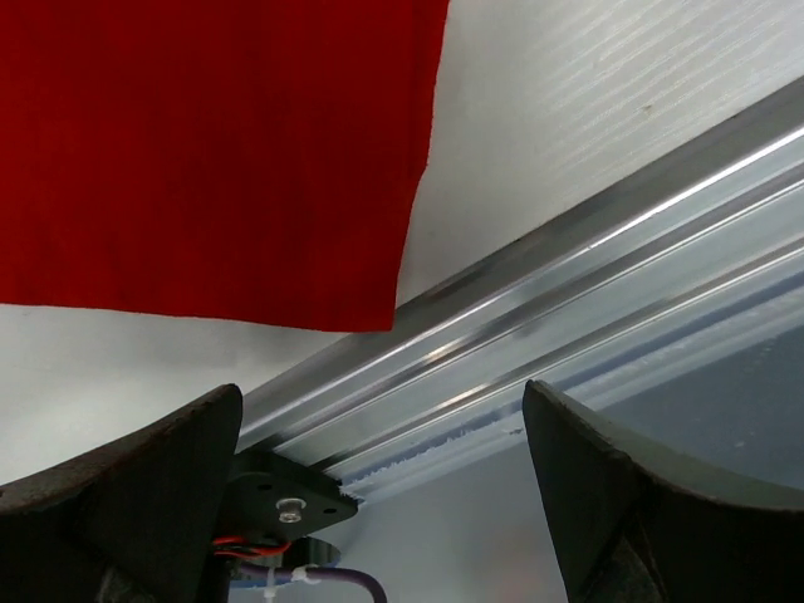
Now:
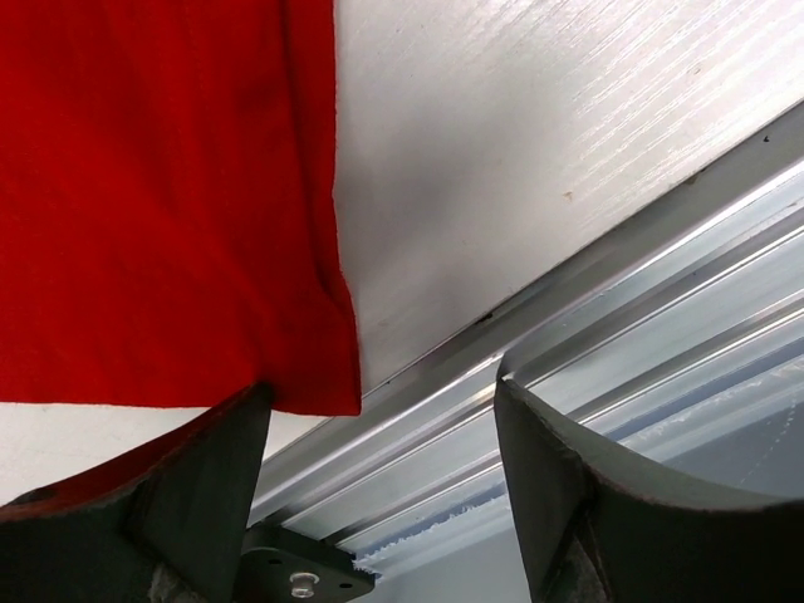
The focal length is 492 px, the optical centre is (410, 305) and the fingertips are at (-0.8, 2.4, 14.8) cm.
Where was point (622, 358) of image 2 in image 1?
[626, 295]
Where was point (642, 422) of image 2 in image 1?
[645, 349]
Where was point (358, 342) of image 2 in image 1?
[404, 252]
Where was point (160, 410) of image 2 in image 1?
[171, 318]
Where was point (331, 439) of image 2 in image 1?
[329, 367]
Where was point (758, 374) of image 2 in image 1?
[756, 306]
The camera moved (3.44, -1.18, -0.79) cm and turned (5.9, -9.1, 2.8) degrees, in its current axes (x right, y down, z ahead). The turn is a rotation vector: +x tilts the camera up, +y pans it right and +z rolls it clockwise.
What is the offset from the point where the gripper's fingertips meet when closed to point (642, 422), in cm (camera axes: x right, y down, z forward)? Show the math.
Match in image 1: (645, 349)
Lens distortion: small
Without the rotation = (645, 349) rotated by (-5.9, 9.1, -2.8) degrees = (758, 393)
Shift in x = 758 - 642 = 116 px
Pixels from centre = 758 - 410 = 348 px
Depth = (focal length · move right - pixels from centre · move ahead) / shift = (492 · 3.44 - 348 · (-0.79)) / 116 = (1692.48 - (-274.92)) / 116 = 1967.4 / 116 = 17.0 cm
Right of the camera ≈ 8.1 cm
Down from the camera ≈ 4.1 cm
From the fingertips = (right, down, depth) - fingertips = (8.1, 4.1, 17.0) - (-0.8, 2.4, 14.8) = (8.9, 1.7, 2.2) cm
Would closing now pinch that exact spot? no
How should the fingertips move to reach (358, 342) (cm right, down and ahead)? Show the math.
Match in image 1: (404, 252)
Lens distortion: small
Without the rotation = (404, 252) rotated by (-5.9, 9.1, -2.8) degrees = (481, 301)
Shift in x = 481 - 358 = 123 px
Pixels from centre = 481 - 410 = 71 px
Depth = (focal length · move right - pixels from centre · move ahead) / shift = (492 · 3.44 - 71 · (-0.79)) / 123 = (1692.48 - (-56.09)) / 123 = 1748.57 / 123 = 14.2 cm
Right of the camera = (x - centre x) · depth / focal length = (358 - 410) · 14.2 / 492 = -1.5 cm
Down from the camera = (y - centre y) · depth / focal length = (342 - 305) · 14.2 / 492 = 1.1 cm
From the fingertips = (right, down, depth) - fingertips = (-1.5, 1.1, 14.2) - (-0.8, 2.4, 14.8) = (-0.7, -1.3, -0.6) cm
Would closing now pinch that exact spot? maybe
